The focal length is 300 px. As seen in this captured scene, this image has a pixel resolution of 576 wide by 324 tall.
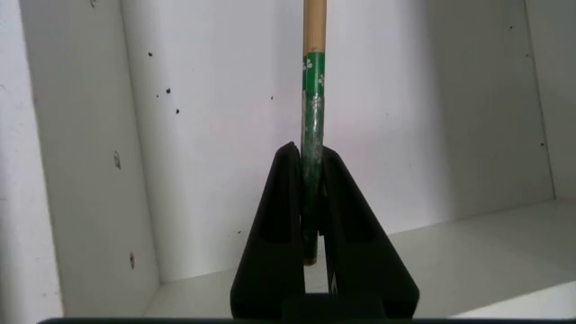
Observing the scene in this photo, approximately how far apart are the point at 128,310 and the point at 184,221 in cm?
9.1

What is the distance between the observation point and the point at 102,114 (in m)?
0.163

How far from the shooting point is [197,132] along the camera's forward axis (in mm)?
252

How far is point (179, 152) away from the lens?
24.8 cm

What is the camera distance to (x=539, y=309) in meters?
0.146

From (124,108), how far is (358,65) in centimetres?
20.5

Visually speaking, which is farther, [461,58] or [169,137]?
[461,58]

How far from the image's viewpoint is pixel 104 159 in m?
0.158

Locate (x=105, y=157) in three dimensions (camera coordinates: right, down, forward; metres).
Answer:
(-0.097, -0.003, 0.160)

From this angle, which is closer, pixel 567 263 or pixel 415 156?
pixel 567 263

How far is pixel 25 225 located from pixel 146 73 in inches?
6.79

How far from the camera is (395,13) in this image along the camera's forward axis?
28.5 cm

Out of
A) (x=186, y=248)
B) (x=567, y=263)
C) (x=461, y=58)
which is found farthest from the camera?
(x=461, y=58)

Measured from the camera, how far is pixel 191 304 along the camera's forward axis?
0.193 meters

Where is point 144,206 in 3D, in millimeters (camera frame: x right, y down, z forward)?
(-106, 33, 222)

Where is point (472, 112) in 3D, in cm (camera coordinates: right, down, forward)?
(19.4, -5.3, 29.6)

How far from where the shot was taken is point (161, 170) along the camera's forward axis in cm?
24.1

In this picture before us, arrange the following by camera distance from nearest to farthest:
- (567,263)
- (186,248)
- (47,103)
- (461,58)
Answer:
(47,103) → (567,263) → (186,248) → (461,58)

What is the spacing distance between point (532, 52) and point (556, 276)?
0.260 meters

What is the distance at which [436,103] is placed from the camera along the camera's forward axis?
0.290 metres

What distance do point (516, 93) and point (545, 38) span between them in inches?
2.26

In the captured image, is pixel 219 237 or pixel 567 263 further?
pixel 219 237

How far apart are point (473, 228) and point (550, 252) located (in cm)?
7.4
